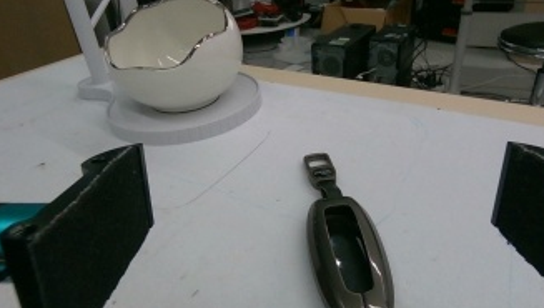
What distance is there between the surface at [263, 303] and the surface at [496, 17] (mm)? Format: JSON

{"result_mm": 2521}

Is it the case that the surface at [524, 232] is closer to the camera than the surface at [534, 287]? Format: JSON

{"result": true}

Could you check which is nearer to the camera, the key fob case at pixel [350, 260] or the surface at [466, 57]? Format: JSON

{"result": "key fob case at pixel [350, 260]"}

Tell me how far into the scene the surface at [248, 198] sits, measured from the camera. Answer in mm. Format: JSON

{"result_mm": 265}

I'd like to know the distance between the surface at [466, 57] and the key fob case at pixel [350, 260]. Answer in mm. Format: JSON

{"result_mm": 2487}

